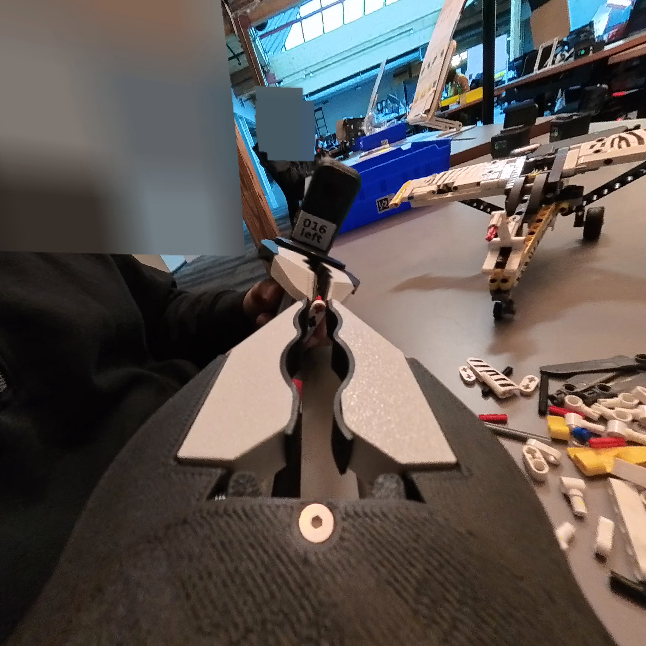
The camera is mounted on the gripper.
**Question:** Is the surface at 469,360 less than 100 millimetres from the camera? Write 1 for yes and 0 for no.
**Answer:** 0

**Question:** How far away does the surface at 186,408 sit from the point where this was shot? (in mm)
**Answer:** 75 millimetres

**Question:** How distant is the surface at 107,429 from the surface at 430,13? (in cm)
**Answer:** 736.3 centimetres

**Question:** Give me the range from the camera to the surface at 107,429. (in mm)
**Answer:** 217 millimetres

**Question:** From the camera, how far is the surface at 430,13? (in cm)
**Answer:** 491.0 centimetres

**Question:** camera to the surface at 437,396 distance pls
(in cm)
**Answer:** 8.0 centimetres

